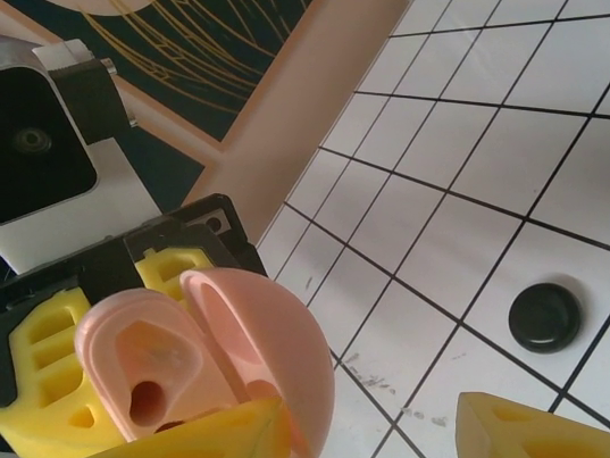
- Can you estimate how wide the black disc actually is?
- 4.6 cm
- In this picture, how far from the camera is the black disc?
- 30.1 cm
